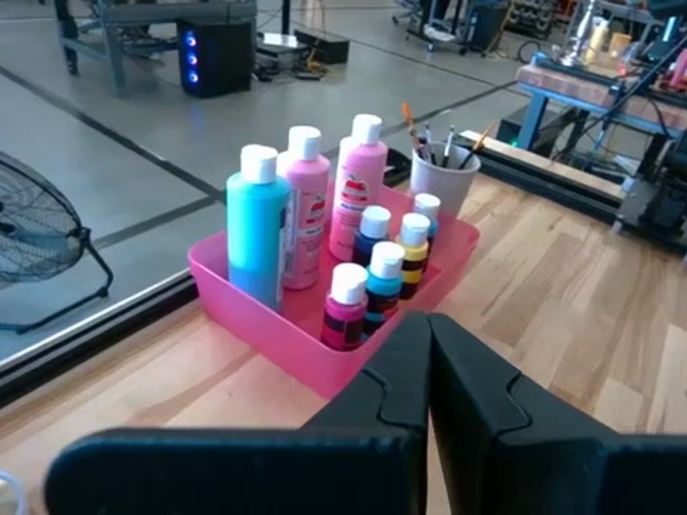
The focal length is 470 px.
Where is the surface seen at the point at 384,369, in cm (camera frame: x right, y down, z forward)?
(0.7, 1.8, 7.5)

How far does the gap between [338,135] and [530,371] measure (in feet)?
9.648

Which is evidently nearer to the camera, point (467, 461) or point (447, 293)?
point (467, 461)

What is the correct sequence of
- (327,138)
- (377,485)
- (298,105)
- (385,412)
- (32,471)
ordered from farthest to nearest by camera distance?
(298,105) > (327,138) > (32,471) > (385,412) > (377,485)

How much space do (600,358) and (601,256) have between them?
0.216 meters

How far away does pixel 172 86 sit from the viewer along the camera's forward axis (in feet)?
11.839

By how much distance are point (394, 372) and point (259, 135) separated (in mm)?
3114

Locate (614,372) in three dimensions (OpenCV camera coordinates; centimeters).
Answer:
(26.9, 11.4, 43.5)

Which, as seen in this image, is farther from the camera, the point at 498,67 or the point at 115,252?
the point at 498,67

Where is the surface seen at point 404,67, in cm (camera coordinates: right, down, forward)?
(66.7, -205.3, 498.4)

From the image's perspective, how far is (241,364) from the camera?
403mm

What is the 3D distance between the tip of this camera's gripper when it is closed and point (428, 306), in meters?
0.362

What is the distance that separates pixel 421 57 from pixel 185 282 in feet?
18.094

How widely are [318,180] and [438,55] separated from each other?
573.7 cm

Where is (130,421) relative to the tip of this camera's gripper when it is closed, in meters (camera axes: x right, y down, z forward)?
(-0.174, 0.100, 0.242)

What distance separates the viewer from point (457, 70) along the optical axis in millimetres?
5161

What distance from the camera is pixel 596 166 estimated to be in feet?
8.297

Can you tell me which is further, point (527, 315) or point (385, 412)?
point (527, 315)

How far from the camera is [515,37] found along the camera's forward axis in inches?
226.54

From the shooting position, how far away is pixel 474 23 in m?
5.491

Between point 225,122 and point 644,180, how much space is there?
9.253ft

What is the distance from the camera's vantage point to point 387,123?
137.81 inches

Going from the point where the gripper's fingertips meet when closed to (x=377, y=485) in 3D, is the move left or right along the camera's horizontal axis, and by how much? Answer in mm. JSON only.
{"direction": "left", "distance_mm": 17}

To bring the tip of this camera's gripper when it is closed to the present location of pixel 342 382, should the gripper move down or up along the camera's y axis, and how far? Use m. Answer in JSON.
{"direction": "down", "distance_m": 0.078}

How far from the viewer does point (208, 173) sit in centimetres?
252.2

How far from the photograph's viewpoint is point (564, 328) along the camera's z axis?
483 mm

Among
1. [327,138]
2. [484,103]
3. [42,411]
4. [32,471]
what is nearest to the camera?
[32,471]
